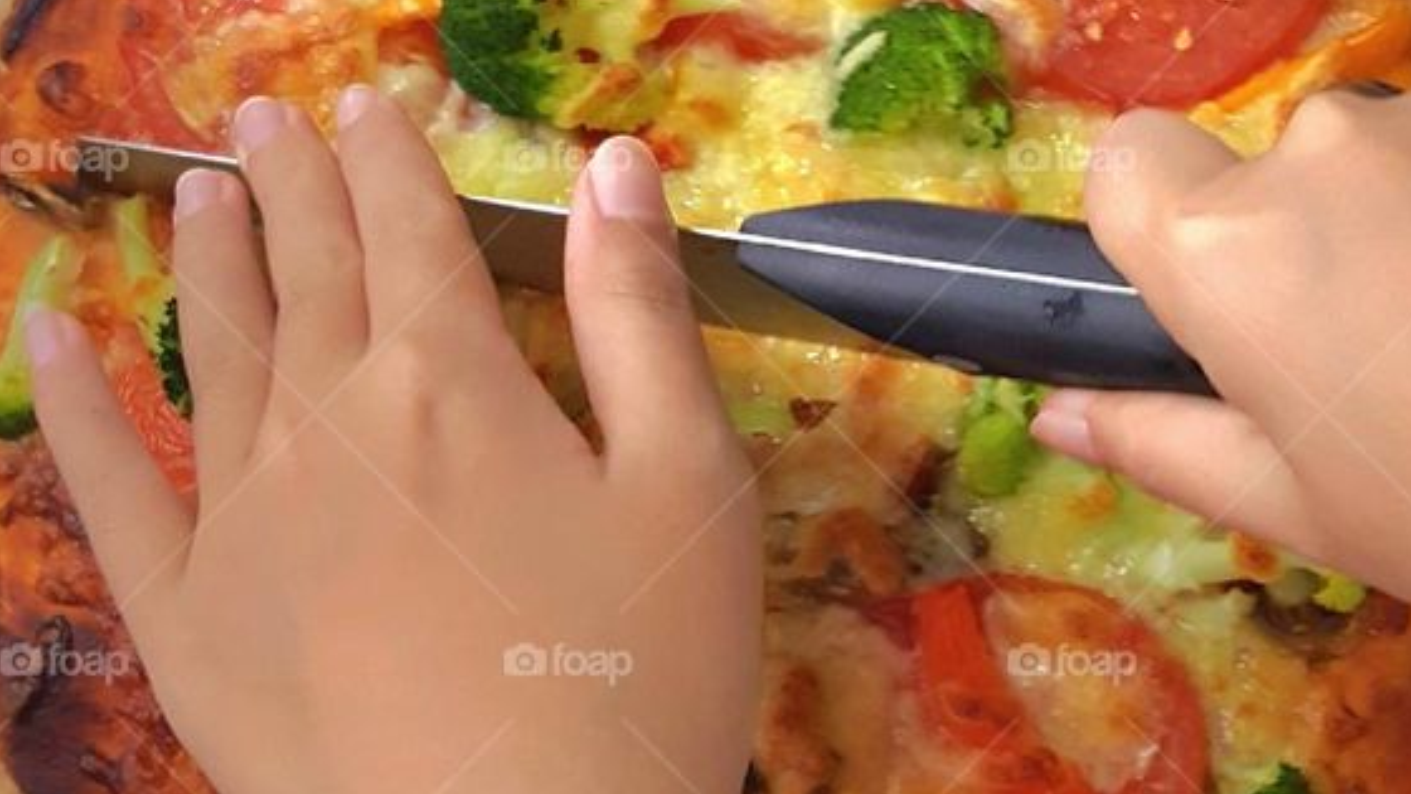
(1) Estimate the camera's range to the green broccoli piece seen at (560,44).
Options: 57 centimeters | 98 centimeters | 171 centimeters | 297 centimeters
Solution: 57 centimeters
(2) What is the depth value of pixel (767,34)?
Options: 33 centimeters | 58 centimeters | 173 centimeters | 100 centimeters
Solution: 58 centimeters
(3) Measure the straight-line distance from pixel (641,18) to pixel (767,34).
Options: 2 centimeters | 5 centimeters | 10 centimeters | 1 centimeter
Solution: 2 centimeters
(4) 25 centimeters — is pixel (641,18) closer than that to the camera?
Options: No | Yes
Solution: No
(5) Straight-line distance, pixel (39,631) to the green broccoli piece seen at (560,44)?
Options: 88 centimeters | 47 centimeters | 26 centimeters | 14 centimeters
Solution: 14 centimeters
